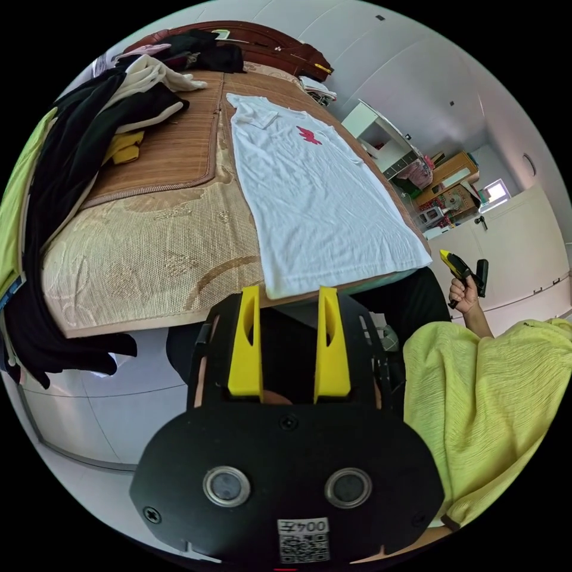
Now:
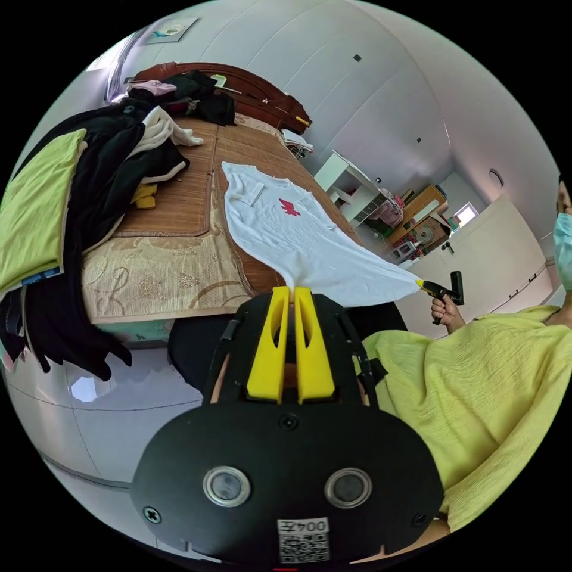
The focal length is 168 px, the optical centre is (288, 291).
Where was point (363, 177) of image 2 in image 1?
[393, 130]
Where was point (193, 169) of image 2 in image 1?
[194, 110]
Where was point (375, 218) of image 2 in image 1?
[404, 178]
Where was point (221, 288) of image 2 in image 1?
[235, 269]
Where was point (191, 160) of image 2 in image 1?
[191, 101]
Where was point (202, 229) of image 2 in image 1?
[204, 176]
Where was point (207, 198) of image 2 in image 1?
[212, 138]
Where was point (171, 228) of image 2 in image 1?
[157, 180]
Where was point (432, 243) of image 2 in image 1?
[461, 212]
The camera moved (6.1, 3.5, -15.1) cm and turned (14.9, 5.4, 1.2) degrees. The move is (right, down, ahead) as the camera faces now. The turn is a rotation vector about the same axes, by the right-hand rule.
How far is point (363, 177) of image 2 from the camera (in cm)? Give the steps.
Same point in image 1: (393, 130)
Lens distortion: too large to triangulate
Estimated depth ≈ 224.1 cm
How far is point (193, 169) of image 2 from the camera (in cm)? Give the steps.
Same point in image 1: (194, 110)
Lens distortion: too large to triangulate
Estimated depth ≈ 57.7 cm
